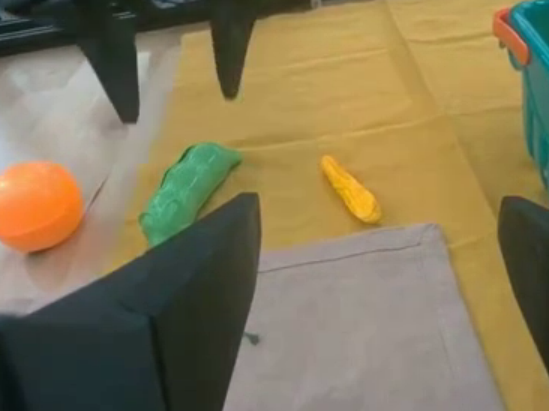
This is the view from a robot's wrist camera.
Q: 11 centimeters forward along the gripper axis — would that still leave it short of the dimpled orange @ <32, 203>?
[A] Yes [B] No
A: [A] Yes
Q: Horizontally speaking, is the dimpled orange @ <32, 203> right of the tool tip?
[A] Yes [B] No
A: [B] No
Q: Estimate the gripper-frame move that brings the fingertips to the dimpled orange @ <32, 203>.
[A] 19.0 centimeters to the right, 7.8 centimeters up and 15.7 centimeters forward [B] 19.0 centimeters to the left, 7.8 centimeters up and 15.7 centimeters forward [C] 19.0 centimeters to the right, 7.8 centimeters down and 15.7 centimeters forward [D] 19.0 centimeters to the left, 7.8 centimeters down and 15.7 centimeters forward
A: [D] 19.0 centimeters to the left, 7.8 centimeters down and 15.7 centimeters forward
